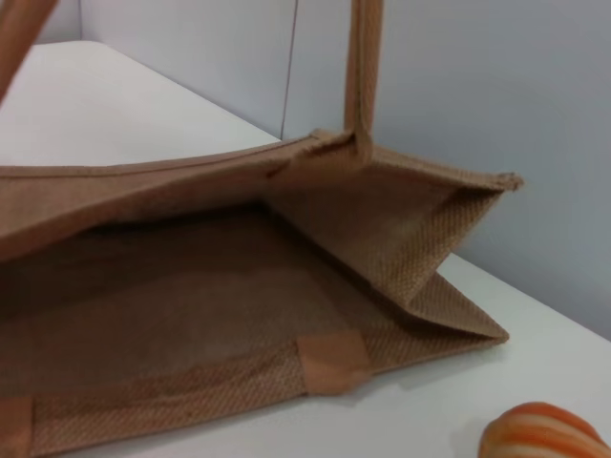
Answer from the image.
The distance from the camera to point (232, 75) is six hundred four millimetres.
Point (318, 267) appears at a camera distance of three hundred ninety-four millimetres.
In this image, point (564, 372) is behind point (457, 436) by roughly fifty-two millimetres.
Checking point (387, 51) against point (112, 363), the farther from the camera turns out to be point (387, 51).
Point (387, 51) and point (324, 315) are two hundred twenty-nine millimetres apart.
